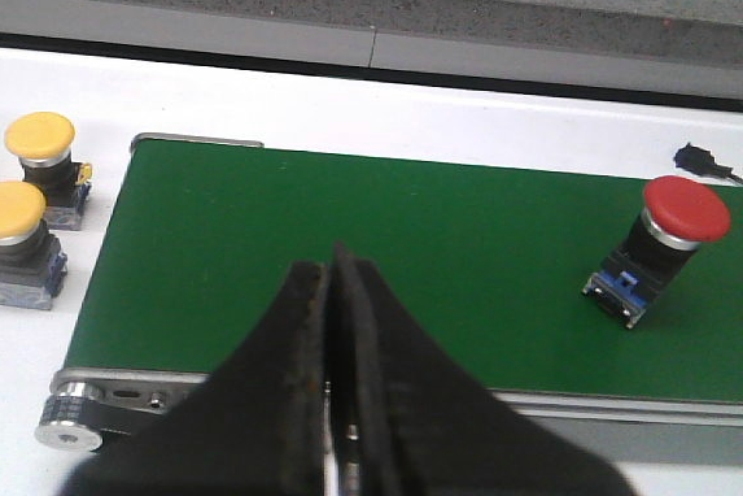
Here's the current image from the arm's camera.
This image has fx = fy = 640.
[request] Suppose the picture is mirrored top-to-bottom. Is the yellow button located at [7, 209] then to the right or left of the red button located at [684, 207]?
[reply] Left
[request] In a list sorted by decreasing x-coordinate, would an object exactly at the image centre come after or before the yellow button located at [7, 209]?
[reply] Before
